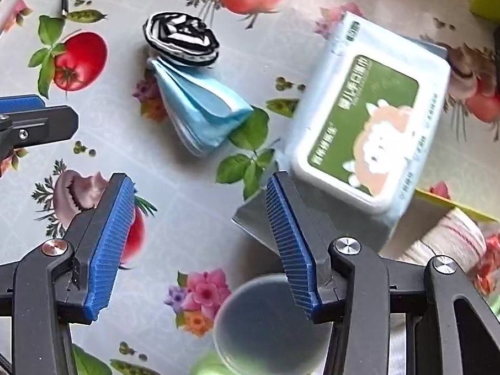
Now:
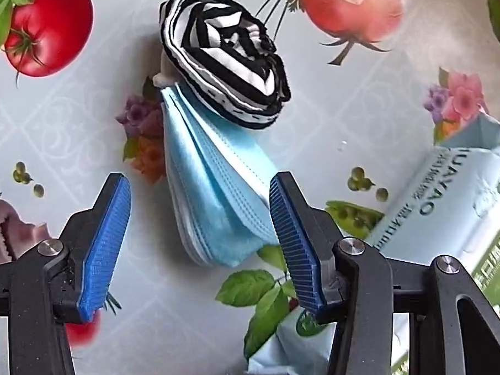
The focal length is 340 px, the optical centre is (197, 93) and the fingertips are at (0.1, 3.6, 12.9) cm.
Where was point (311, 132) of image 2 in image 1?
[244, 66]
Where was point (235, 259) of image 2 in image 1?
[216, 140]
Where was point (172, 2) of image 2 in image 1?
[147, 21]
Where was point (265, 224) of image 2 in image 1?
[229, 112]
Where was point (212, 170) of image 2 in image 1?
[190, 95]
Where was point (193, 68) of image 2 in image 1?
[164, 45]
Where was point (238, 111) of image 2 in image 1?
[192, 57]
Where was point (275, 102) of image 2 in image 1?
[211, 47]
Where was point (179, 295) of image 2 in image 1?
[192, 186]
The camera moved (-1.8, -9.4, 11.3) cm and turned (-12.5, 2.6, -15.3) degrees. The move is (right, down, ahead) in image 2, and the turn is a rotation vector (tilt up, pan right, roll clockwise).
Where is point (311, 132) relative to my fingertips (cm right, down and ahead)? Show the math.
In image 1: (244, 66)
Lens distortion: small
Corrected for the turn = (244, 66) rotated by (12.5, -2.6, 15.3) degrees = (246, 2)
Disparity in y = 2 − 132 = -130 px
Pixels from centre = 2 − 93 = -91 px
Depth = (focal length × move down − pixels from centre × move ahead) / disparity = (340 × (-9.4) − (-91) × 11.3) / (-130) = (-3196 − (-1028.3)) / (-130) = -2167.7 / (-130) = 16.7 cm
Right of the camera ≈ 5.8 cm
Down from the camera ≈ 2.0 cm
Offset = (right, down, depth) − fingertips = (5.8, 2.0, 16.7) − (0.1, 3.6, 12.9) = (5.7, -1.6, 3.8) cm
Between the fingers? no
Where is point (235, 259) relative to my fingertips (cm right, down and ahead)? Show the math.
In image 1: (216, 140)
Lens distortion: too large to triangulate
Estimated depth ≈ 14.0 cm
Right of the camera ≈ 1.7 cm
Down from the camera ≈ 7.5 cm
Offset = (right, down, depth) − fingertips = (1.7, 7.5, 14.0) − (0.1, 3.6, 12.9) = (1.6, 3.9, 1.1) cm
Between the fingers? no
